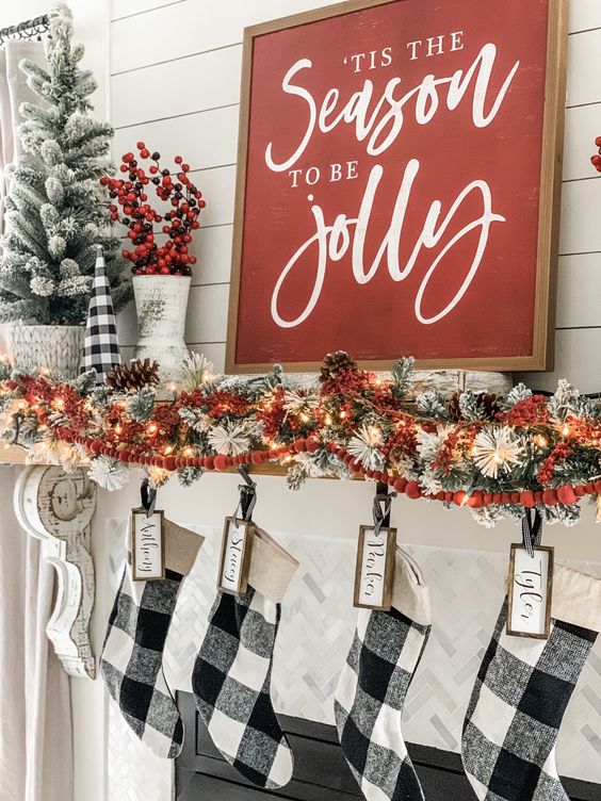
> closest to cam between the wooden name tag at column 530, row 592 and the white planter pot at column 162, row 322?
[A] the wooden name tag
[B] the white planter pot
A
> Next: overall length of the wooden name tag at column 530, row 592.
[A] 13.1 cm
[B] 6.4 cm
A
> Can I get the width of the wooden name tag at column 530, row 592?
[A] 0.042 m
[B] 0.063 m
B
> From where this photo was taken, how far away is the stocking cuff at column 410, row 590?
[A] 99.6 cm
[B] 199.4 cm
B
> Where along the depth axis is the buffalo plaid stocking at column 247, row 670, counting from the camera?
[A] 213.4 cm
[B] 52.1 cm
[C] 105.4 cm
A
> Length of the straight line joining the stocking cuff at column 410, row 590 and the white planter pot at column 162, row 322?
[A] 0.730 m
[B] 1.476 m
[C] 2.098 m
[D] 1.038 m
A
